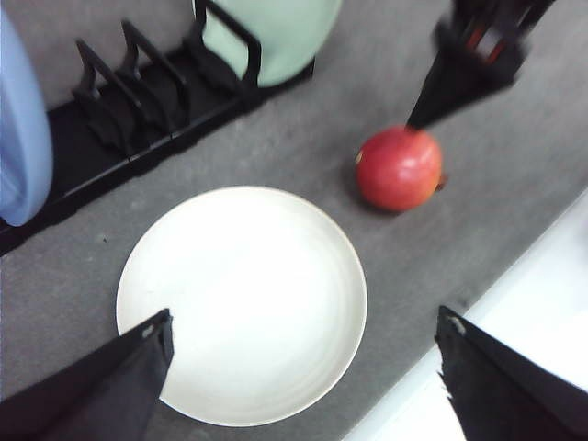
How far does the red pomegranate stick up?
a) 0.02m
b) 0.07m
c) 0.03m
b
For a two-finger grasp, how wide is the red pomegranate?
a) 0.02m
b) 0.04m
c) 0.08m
c
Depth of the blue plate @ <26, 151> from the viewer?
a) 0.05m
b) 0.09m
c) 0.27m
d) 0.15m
c
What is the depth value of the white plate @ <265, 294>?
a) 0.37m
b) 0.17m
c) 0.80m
a
